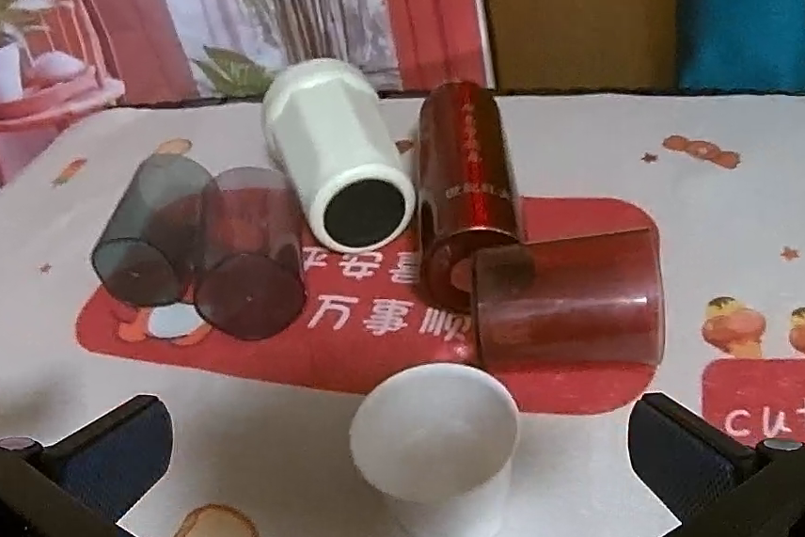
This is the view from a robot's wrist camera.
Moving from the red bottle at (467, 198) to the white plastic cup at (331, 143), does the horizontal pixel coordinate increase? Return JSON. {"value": "no"}
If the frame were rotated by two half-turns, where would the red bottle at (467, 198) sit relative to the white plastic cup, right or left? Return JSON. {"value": "right"}
